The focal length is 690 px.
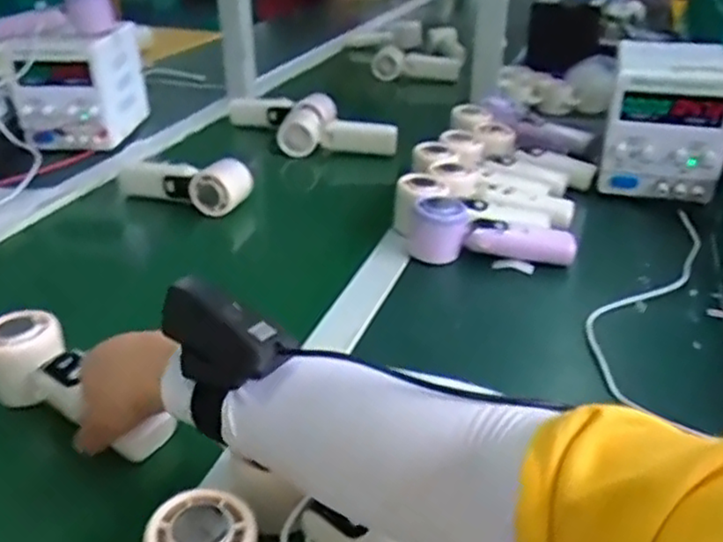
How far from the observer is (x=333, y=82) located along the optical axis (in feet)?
5.75

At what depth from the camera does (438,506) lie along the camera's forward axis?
307mm

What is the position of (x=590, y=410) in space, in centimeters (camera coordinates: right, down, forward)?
(8.6, 5.2, 26.2)

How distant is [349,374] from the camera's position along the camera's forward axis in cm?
32.0

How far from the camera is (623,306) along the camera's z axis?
0.63 metres

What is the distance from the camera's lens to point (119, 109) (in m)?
1.02

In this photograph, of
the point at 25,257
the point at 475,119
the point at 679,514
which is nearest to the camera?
the point at 679,514

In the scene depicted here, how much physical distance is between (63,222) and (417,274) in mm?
621

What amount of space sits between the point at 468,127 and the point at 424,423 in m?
0.69

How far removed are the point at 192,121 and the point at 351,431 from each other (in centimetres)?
94.6

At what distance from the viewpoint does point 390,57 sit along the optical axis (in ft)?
4.53

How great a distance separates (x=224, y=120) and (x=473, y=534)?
3.088 feet

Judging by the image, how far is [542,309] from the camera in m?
0.70

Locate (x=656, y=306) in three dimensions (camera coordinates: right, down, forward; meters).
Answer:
(0.266, 0.032, 0.629)

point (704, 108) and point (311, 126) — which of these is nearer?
point (704, 108)

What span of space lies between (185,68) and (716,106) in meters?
1.00

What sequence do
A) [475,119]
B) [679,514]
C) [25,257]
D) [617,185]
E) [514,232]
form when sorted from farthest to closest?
[25,257] → [475,119] → [617,185] → [514,232] → [679,514]

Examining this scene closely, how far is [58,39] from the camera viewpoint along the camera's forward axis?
3.069 feet

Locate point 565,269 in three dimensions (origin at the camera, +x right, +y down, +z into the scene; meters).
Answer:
(0.205, -0.001, 0.699)

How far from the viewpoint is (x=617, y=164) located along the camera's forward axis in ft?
2.70

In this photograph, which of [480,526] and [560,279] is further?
[560,279]

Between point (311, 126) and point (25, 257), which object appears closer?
point (311, 126)

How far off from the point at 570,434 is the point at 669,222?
0.64 m
